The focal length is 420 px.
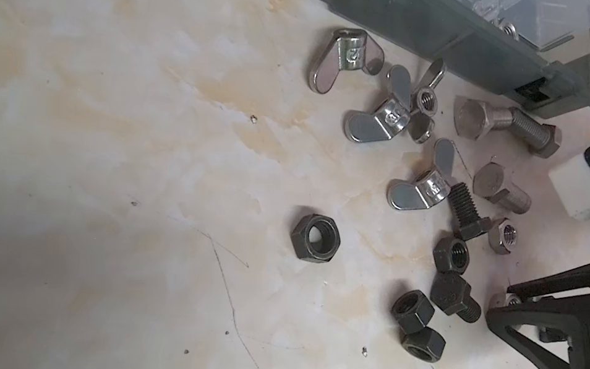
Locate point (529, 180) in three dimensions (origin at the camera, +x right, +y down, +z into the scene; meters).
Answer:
(0.188, -0.003, 0.313)

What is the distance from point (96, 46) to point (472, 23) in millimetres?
187

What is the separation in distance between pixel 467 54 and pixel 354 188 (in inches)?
4.56

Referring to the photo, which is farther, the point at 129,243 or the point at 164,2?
the point at 164,2

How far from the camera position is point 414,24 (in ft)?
0.786

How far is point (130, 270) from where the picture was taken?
0.541 feet

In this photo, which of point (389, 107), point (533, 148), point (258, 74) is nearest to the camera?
point (258, 74)

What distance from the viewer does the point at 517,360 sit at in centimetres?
26.4

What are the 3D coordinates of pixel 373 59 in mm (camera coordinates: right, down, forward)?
(46, -65, 239)

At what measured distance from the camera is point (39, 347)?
0.480 ft

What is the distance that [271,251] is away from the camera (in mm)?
194

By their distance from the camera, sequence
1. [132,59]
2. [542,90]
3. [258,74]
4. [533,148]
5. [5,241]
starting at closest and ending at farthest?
[5,241] → [132,59] → [258,74] → [542,90] → [533,148]

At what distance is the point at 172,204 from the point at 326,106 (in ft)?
0.312

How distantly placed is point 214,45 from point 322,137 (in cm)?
6.4

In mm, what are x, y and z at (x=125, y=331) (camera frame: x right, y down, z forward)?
(-62, 52, 159)

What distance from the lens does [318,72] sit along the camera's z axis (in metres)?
0.218

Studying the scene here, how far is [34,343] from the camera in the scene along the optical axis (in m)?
0.146

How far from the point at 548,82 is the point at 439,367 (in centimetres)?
19.8

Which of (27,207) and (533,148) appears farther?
(533,148)

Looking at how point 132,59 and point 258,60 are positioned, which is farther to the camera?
point 258,60

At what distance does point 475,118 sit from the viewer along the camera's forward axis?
10.43 inches

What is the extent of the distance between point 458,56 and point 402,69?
0.155ft

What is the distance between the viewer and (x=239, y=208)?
0.626 feet
